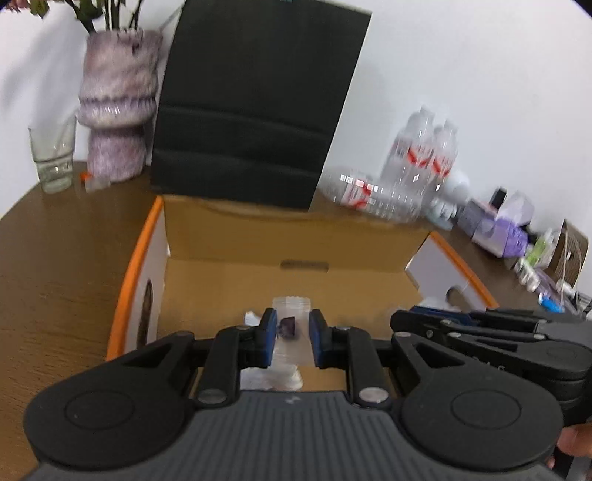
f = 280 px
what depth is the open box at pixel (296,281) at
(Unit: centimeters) 30.6 cm from the camera.
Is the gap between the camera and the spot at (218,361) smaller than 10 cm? Yes.
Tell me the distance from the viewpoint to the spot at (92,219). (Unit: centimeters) It's about 29.1 cm away.
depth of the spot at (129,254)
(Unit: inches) Close to 10.5 in.
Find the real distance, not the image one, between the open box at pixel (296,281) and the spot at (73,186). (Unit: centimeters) 38.6 cm
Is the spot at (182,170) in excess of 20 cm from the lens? Yes.
